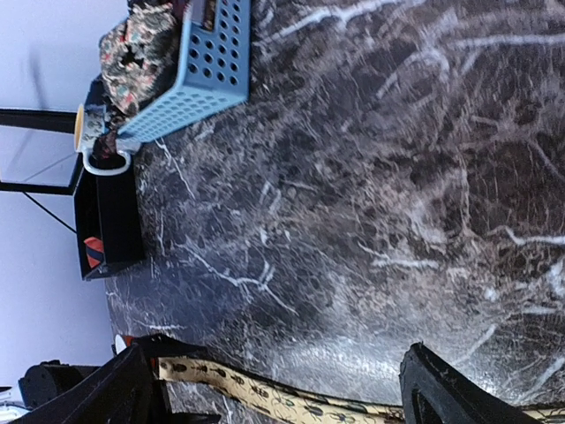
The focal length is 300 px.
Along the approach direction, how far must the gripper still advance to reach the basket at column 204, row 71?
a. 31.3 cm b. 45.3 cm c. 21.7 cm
c

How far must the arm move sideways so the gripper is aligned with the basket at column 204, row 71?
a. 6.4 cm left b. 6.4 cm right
a

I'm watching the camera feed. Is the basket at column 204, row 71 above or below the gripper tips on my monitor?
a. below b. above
b

